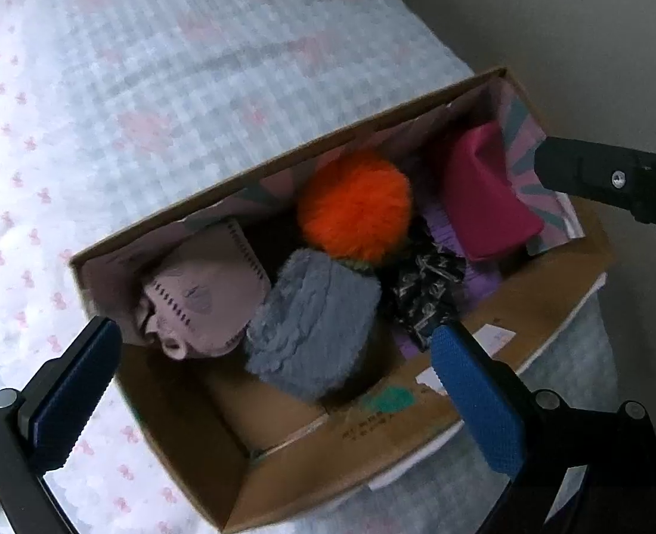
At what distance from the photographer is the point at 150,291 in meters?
0.190

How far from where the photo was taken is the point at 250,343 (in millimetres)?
217

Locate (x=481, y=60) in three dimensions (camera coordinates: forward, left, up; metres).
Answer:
(0.472, -0.252, 0.306)

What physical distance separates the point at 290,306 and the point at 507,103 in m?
0.217

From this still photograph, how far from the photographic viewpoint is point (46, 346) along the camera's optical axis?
23.5 cm

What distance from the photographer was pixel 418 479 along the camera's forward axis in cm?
27.3

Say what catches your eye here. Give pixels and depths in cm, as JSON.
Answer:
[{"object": "cardboard box", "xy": [338, 455], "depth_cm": 19.8}]

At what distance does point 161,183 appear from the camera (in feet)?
0.869

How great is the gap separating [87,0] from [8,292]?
1.070 ft

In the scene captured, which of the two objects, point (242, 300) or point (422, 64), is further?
point (422, 64)

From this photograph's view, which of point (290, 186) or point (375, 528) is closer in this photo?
point (290, 186)

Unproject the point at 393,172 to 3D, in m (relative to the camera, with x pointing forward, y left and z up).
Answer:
(0.221, -0.041, 0.058)

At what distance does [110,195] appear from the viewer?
256 millimetres

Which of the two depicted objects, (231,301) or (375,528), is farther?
(375,528)

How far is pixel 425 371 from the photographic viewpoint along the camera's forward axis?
23.8cm

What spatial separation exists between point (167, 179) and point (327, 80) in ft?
0.539

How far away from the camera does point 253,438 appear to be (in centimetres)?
25.3

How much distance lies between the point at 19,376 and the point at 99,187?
18.6 centimetres
